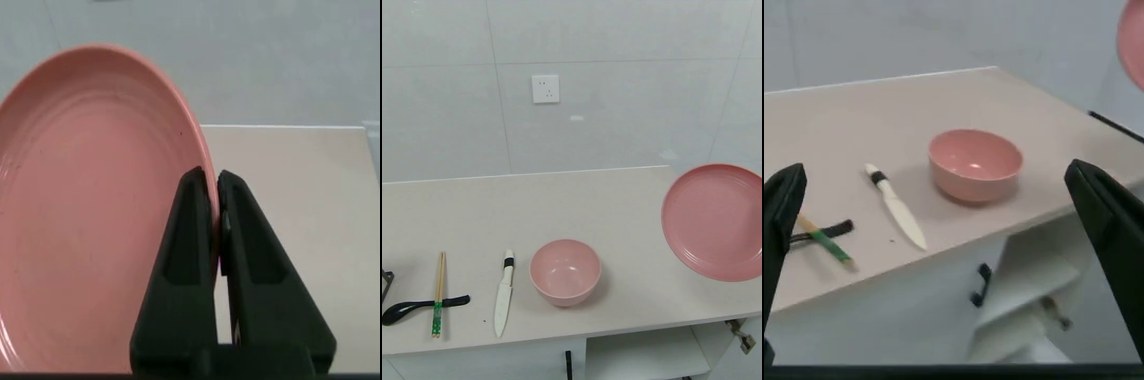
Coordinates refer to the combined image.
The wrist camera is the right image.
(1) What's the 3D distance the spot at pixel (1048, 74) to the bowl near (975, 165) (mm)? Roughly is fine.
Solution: 846 millimeters
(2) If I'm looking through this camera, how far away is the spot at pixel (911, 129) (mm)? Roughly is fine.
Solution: It's roughly 714 millimeters from the lens.
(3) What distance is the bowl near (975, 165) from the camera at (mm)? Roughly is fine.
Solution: Roughly 599 millimeters.
